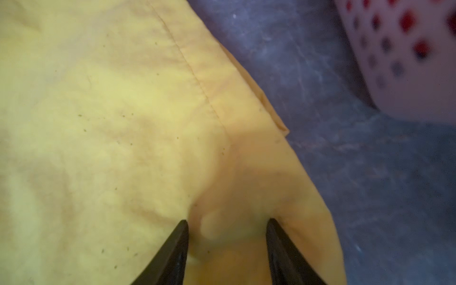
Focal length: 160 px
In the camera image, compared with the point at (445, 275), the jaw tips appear higher.
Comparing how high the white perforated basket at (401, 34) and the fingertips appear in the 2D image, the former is higher.
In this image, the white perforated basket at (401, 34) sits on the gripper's right.
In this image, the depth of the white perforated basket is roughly 65 mm.
